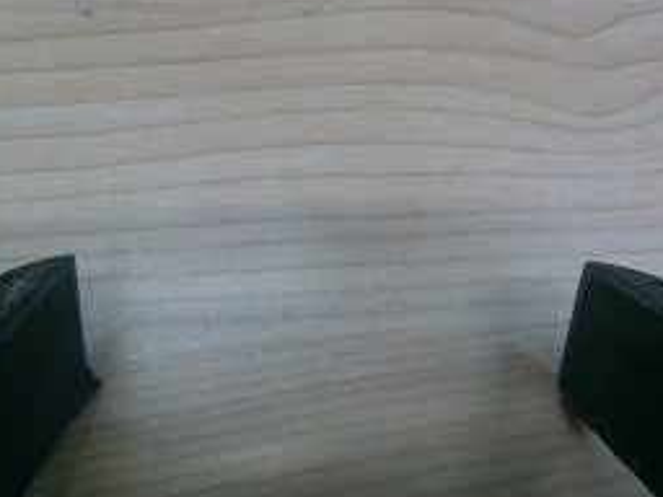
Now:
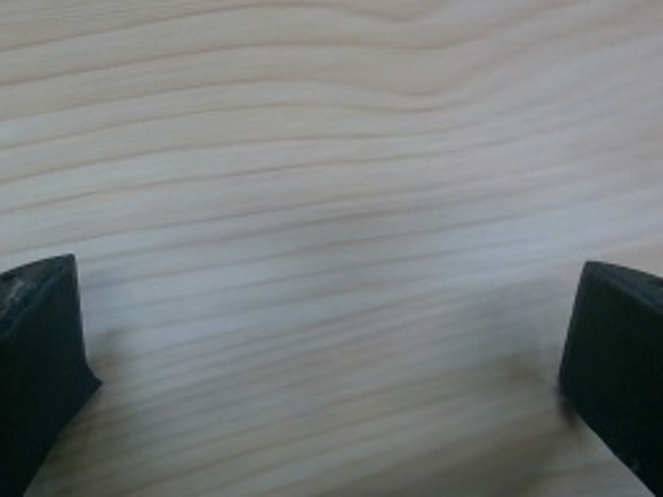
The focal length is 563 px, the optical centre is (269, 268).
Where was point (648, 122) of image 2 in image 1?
out of view
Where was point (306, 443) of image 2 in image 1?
[470, 452]
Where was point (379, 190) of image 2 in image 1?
[548, 206]
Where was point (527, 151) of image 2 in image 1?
out of view
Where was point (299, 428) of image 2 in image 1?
[463, 436]
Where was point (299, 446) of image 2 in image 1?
[463, 454]
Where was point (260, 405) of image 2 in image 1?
[424, 407]
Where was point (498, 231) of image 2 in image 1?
out of view
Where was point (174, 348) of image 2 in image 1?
[340, 340]
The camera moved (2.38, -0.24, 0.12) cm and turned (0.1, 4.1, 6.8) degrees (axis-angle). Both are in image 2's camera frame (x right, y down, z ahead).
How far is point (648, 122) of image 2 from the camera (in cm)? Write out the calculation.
In image 1: out of view, so can't triangulate
Depth ≈ 12.6 cm
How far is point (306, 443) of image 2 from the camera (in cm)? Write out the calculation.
In image 1: (470, 452)
Lens distortion: small
Without the rotation = (470, 452) rotated by (-0.1, -4.1, -6.8) degrees = (446, 427)
Parallax in x = 446 - 306 = 140 px
Pixels from centre = 446 - 269 = 177 px
Depth = (focal length * move right - pixels from centre * move ahead) / parallax = (563 * 2.38 - 177 * 0.12) / 140 = (1339.94 - 21.24) / 140 = 1318.7 / 140 = 9.4 cm
